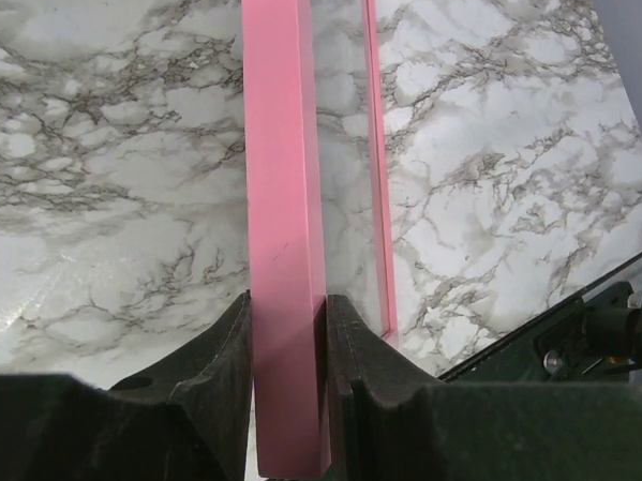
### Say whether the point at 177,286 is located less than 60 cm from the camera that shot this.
yes

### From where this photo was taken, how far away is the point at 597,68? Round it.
65 cm

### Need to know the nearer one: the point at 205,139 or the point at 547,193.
the point at 205,139

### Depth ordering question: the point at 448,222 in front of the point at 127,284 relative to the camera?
no

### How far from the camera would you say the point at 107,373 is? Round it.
35 cm

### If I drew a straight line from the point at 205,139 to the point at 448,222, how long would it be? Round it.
29 cm

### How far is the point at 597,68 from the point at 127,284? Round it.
73 cm

